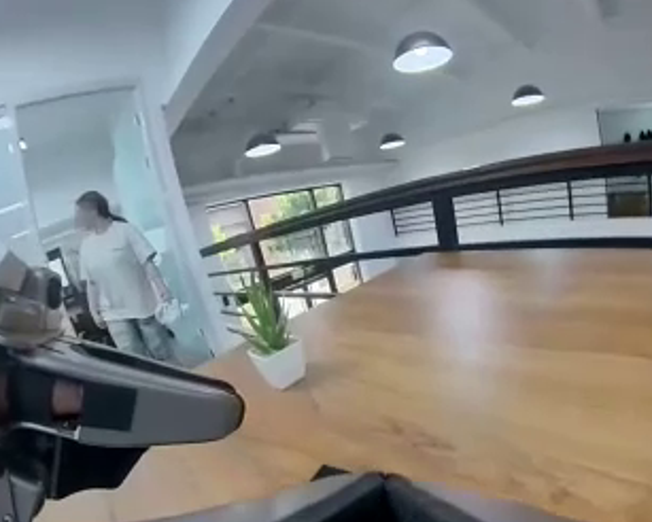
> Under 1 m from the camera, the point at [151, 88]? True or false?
False.
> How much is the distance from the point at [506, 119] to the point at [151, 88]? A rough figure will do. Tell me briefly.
About 5.4 m.
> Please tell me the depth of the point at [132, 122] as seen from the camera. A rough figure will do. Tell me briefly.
Somewhere near 2.3 m.
